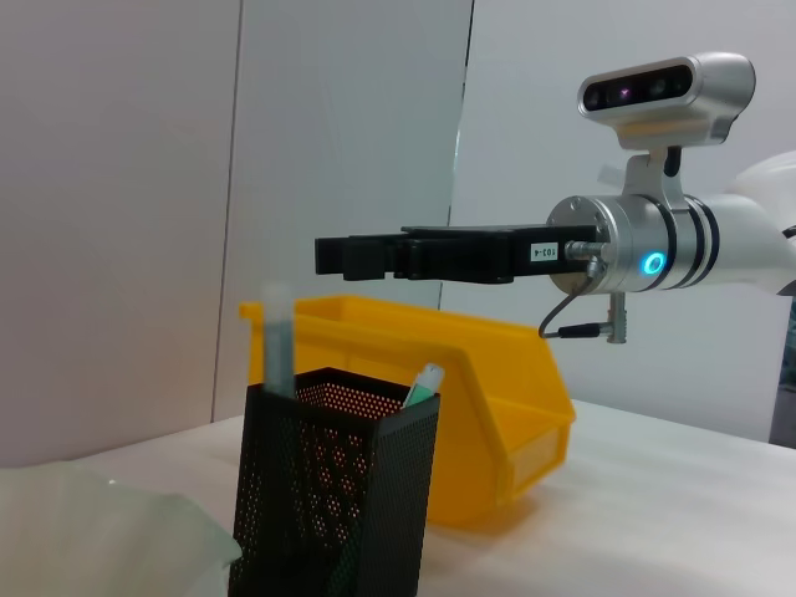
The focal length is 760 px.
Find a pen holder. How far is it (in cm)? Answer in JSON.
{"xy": [336, 479], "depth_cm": 34.2}
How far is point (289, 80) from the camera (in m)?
0.68
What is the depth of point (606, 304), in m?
0.91
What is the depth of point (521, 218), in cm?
94.3
